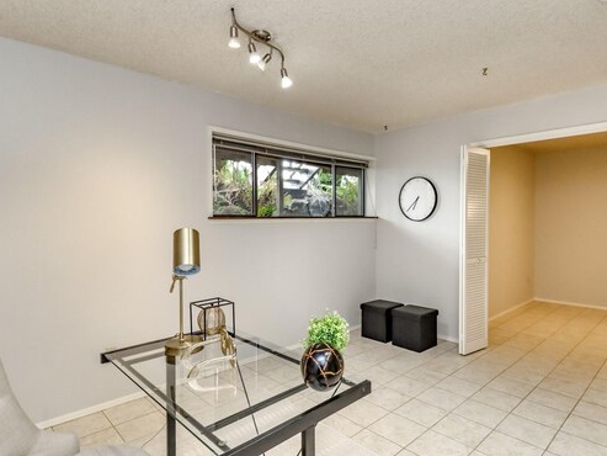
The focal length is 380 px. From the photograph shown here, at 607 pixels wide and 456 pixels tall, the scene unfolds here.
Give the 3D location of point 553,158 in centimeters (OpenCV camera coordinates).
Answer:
(408, -113, 598)

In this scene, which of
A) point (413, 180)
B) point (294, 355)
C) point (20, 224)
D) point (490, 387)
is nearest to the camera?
point (294, 355)

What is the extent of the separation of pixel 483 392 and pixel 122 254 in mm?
3027

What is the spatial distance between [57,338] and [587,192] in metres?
6.91

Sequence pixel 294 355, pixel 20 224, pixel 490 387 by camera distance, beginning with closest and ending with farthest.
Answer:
pixel 294 355
pixel 20 224
pixel 490 387

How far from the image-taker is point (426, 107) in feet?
12.5

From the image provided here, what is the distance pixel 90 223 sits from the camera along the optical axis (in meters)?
2.74

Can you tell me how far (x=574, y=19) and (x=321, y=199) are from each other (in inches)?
112

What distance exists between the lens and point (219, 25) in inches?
87.6

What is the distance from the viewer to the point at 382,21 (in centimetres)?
215

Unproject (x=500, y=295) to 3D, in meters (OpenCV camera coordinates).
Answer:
(2.85, 0.97, 5.28)

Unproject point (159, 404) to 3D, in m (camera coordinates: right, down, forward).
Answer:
(-0.60, 0.74, 1.57)

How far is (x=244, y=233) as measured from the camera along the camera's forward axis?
3.59 m

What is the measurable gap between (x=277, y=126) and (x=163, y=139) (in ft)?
4.00

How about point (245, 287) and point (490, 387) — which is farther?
point (245, 287)

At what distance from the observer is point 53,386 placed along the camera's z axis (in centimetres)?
260

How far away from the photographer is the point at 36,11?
214cm

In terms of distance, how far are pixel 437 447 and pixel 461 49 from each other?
8.39 ft

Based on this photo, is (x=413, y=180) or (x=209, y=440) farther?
(x=413, y=180)

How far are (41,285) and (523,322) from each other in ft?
17.7

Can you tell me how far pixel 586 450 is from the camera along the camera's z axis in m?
2.16

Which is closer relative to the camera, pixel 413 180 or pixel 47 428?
pixel 47 428

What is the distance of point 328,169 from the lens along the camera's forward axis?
453cm
